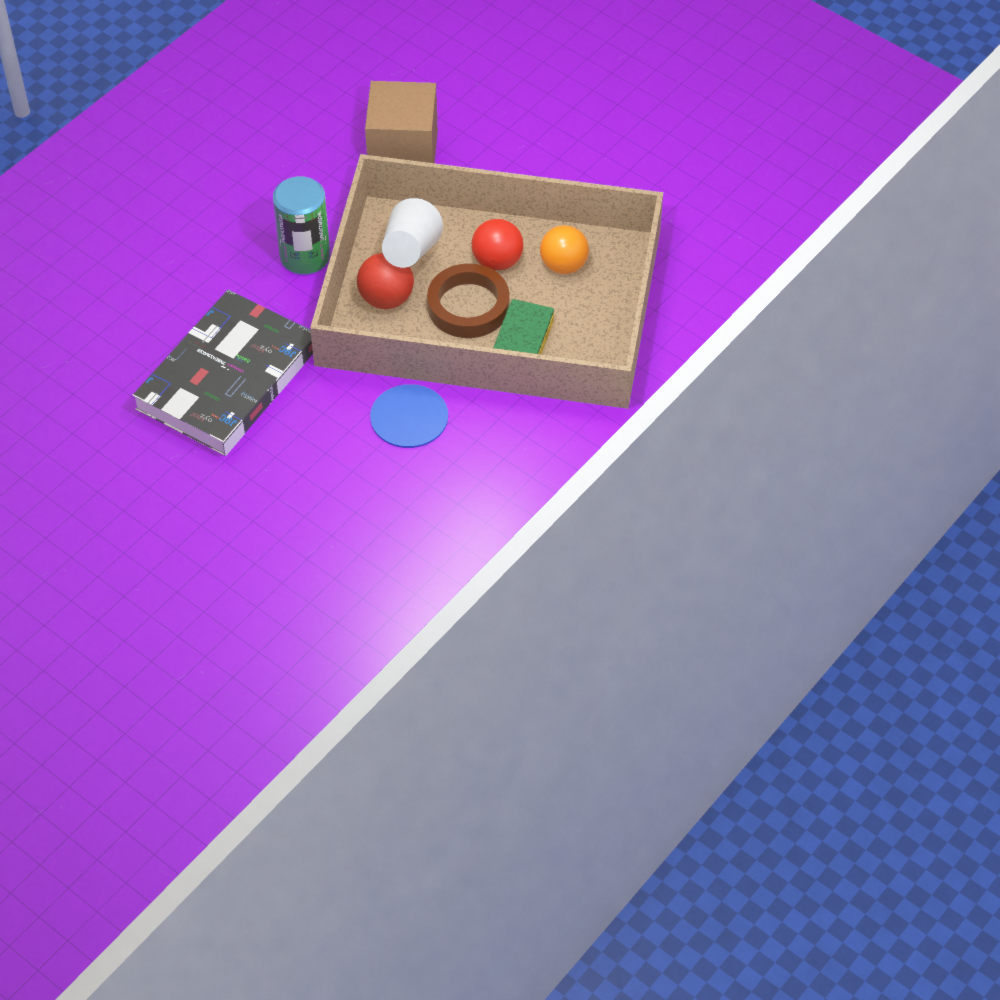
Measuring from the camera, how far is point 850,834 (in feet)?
10.950

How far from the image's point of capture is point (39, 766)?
8.480 ft

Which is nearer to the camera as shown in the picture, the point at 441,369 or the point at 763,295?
the point at 763,295

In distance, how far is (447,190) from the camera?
3044mm

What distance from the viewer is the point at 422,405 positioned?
9.431 feet

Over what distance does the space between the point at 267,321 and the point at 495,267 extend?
11.91 inches

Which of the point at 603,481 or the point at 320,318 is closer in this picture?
the point at 603,481

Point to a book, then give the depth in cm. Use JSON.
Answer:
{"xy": [225, 372], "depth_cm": 287.4}

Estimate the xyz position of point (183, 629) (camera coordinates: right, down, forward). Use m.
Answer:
(-0.368, 0.151, 2.689)

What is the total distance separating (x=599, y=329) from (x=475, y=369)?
18.6 centimetres

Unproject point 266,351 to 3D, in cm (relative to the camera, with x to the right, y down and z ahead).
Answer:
(-29.2, -18.6, 289.3)

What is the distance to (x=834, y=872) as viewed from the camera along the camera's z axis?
330.3 centimetres

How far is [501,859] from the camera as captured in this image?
2.685 meters

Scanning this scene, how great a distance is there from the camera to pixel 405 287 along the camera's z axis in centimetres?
292.4

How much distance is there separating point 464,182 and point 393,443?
1.319 ft

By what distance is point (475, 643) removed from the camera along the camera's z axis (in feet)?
7.360

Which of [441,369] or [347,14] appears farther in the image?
[347,14]

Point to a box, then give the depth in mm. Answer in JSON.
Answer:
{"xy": [402, 120], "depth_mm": 3039}

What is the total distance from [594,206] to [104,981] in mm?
1398
